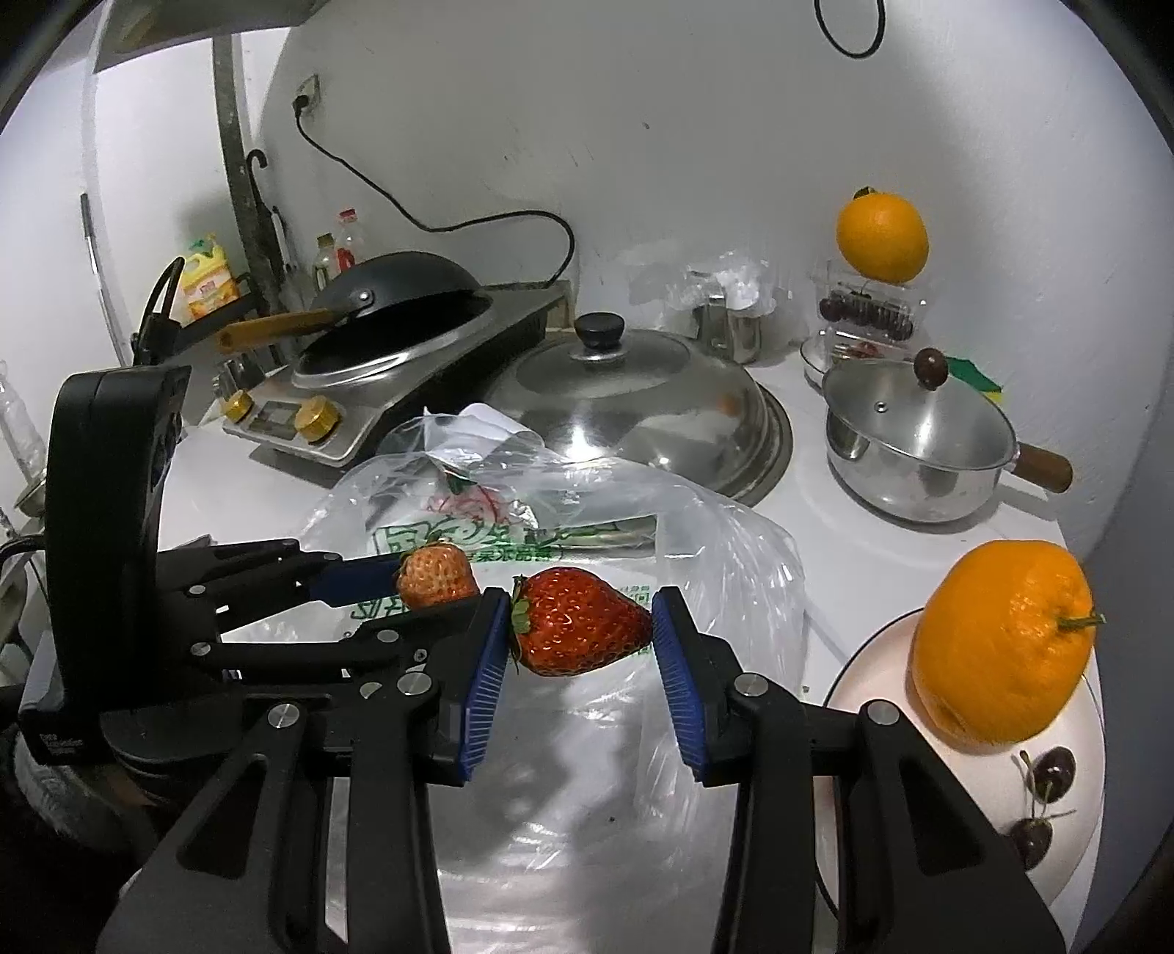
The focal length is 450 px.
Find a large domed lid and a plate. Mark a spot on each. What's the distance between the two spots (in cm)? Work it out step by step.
Large domed lid: at (639, 397), depth ≈ 33.1 cm
Plate: at (866, 676), depth ≈ 17.0 cm
Difference in the image plane ≈ 18.1 cm
Depth difference = 33.1 − 17.0 = 16.1 cm
Distance = √(difference in the image plane² + depth difference²) = √(18.1² + 16.1²) = 24.2 cm
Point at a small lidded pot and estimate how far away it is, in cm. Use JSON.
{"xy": [918, 434], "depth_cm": 24.4}
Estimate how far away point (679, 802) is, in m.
0.158
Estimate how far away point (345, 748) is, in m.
0.062
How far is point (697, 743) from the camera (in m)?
0.069
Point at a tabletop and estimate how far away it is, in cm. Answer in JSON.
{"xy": [822, 529], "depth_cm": 27.9}
